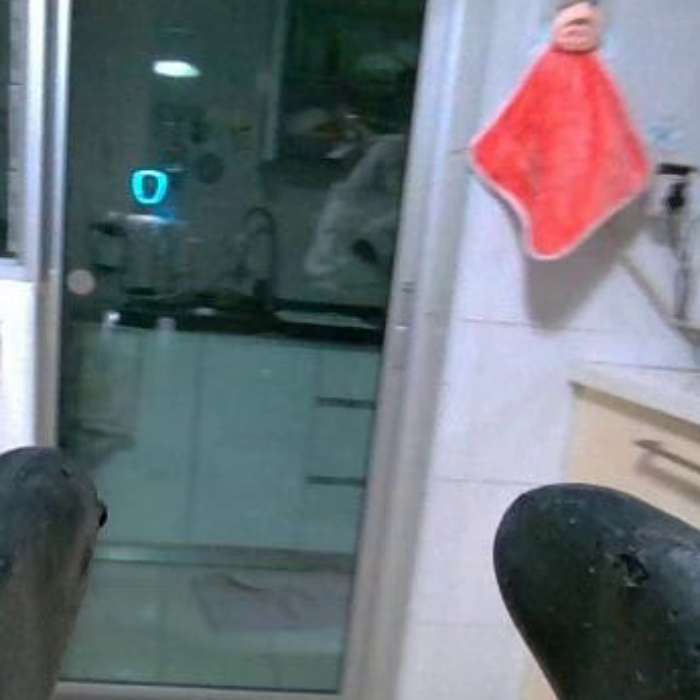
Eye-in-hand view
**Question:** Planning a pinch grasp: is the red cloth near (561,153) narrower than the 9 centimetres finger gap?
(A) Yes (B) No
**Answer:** B

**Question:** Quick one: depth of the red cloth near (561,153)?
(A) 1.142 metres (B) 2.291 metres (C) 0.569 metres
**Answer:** A

